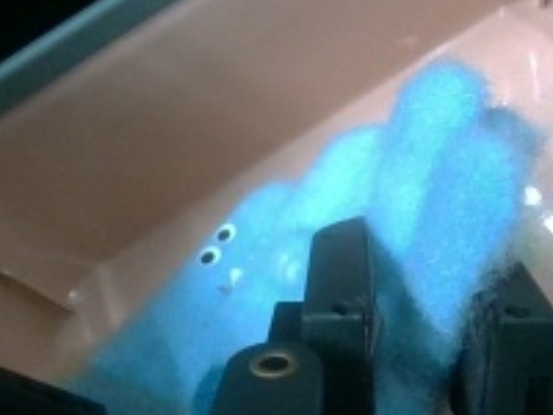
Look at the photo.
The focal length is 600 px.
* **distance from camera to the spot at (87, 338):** 23.4 cm
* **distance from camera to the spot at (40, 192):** 22.1 cm
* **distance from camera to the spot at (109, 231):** 24.3 cm
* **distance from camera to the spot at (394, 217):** 9.4 cm
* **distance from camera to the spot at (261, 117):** 23.5 cm
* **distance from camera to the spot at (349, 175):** 11.5 cm
